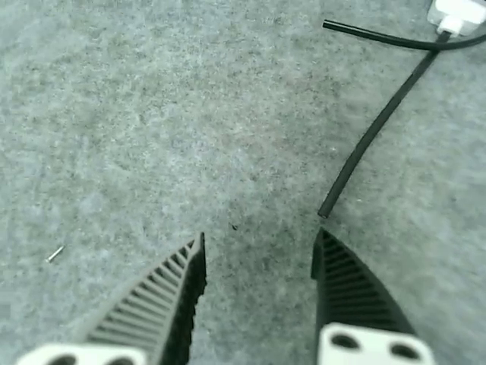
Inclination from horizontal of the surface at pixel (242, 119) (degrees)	0
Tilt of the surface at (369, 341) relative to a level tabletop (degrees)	57
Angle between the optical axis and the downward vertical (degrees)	16
